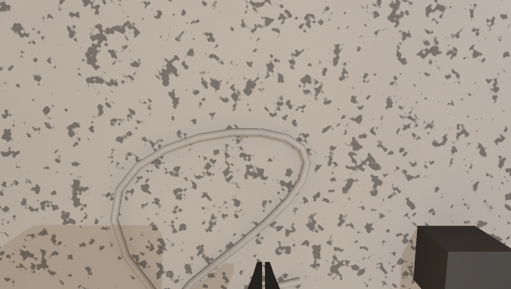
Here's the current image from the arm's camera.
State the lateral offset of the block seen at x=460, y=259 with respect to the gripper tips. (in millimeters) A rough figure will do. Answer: right: 90
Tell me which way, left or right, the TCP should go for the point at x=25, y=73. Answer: left
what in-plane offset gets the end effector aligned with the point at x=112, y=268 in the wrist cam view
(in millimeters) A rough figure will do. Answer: left: 81; down: 26
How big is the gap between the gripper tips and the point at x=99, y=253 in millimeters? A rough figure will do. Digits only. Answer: 100
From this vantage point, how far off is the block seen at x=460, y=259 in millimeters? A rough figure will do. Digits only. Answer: 165
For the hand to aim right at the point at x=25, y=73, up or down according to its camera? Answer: up
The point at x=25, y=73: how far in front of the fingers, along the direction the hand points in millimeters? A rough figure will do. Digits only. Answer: 44
